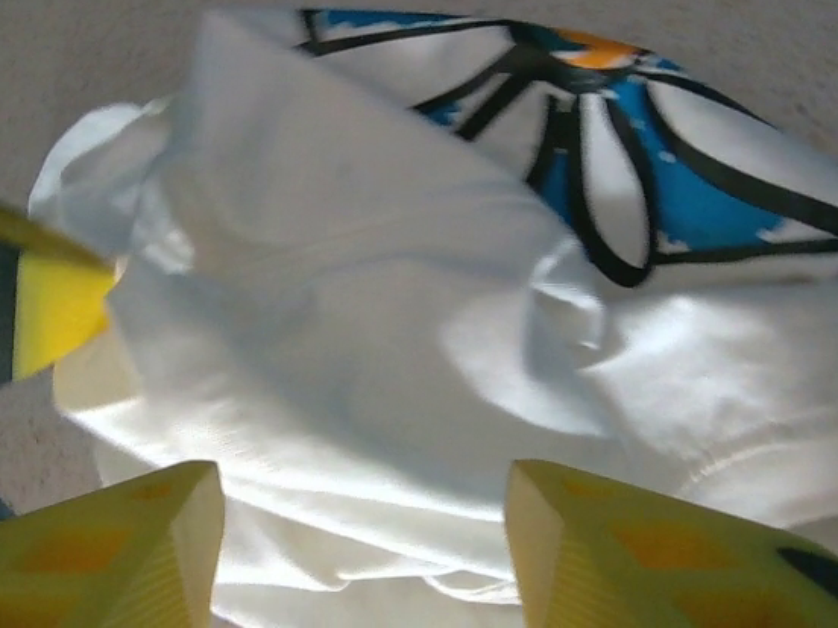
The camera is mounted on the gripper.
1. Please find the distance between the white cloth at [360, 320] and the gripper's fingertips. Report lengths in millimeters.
89mm.
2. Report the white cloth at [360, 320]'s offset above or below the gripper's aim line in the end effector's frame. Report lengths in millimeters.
21mm down.
